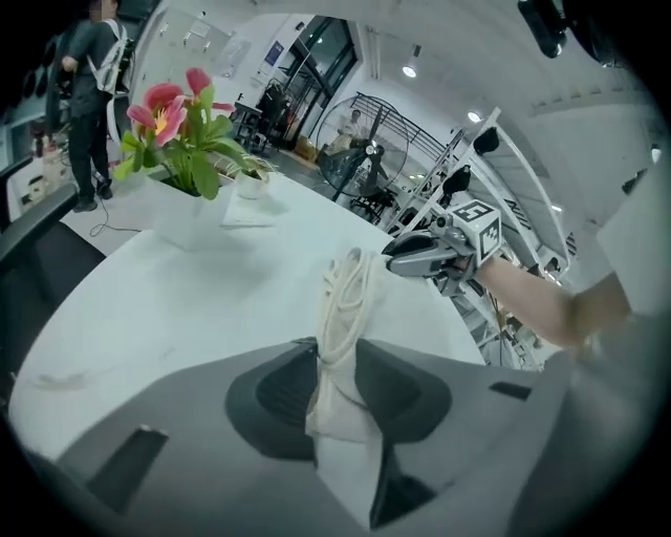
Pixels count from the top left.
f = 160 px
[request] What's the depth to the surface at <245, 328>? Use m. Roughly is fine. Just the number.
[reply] 0.12
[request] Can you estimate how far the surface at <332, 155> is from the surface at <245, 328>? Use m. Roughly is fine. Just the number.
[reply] 1.27
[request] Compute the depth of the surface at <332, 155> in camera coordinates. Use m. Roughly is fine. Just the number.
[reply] 1.04
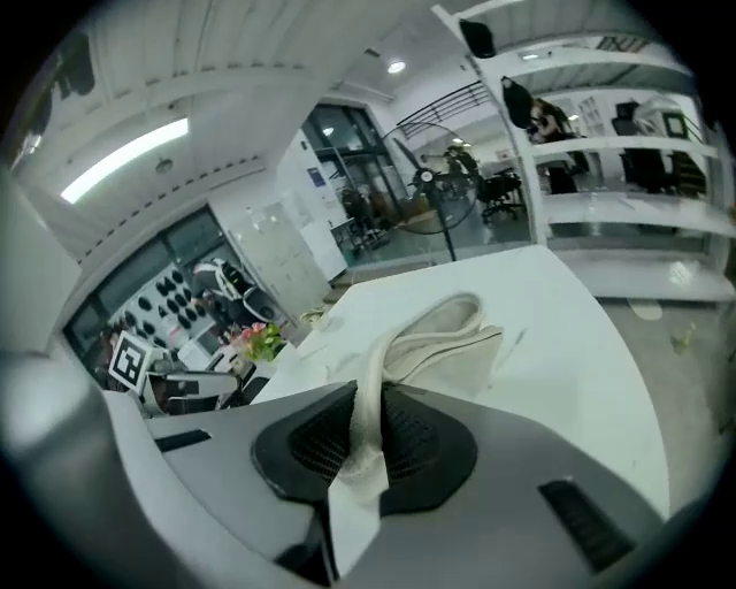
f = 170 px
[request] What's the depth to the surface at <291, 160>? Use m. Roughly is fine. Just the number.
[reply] 2.73
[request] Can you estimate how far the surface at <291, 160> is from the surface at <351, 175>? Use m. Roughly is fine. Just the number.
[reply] 1.81
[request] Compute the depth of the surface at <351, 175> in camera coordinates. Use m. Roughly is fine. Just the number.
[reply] 4.08
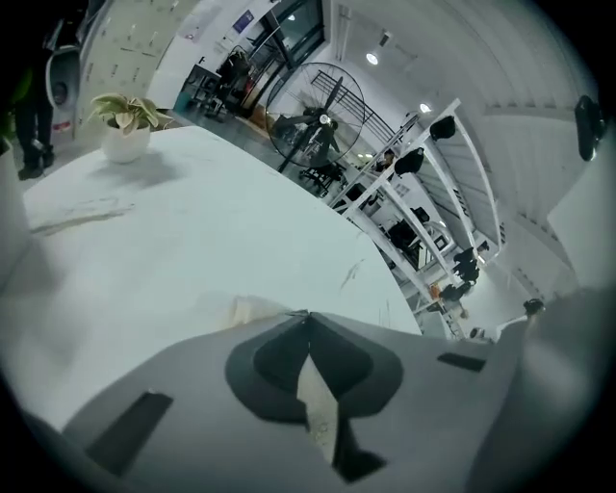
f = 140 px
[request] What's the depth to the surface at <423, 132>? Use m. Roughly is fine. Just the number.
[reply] 0.73
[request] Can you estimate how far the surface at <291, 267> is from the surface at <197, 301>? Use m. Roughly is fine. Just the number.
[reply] 0.10
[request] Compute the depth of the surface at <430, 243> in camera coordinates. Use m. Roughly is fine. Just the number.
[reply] 1.19
